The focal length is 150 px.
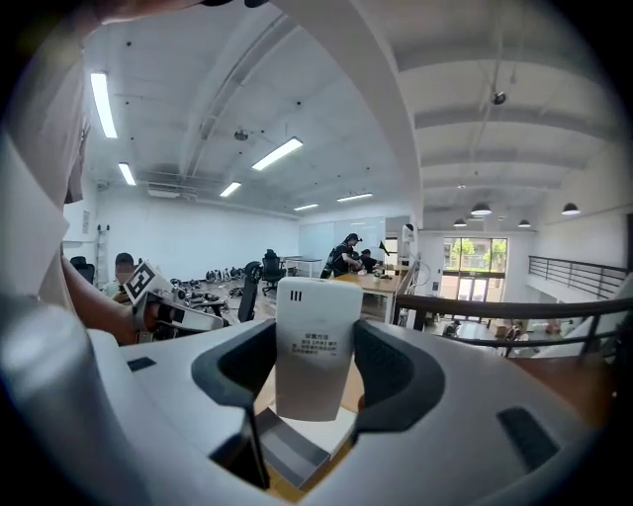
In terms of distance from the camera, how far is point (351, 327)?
0.283 feet

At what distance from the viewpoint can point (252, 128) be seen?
243.4 cm

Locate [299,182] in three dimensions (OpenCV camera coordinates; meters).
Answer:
(-0.669, -2.503, 5.189)

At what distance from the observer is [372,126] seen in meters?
2.38

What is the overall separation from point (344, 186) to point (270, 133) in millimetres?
3517

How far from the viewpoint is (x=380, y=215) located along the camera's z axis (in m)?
5.08

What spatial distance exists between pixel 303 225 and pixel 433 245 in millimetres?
5722

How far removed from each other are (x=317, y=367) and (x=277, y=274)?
181.34 inches

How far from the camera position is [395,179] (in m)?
4.47

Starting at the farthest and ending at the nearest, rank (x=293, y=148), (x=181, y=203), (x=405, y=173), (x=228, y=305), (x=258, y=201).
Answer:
(x=258, y=201), (x=181, y=203), (x=228, y=305), (x=293, y=148), (x=405, y=173)

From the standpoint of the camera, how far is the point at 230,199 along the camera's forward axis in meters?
4.92

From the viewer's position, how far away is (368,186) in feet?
16.97

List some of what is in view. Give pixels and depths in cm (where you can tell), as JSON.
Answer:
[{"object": "white remote control", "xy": [315, 342], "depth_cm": 8.5}, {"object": "grey drawer", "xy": [281, 457]}]

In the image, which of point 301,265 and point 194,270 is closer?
point 194,270

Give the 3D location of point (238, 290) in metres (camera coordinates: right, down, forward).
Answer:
(-2.057, 1.045, 3.582)

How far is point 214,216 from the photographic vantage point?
478.0 cm

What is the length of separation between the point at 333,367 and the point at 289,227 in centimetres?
700.6

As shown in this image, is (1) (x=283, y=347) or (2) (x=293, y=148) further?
(2) (x=293, y=148)
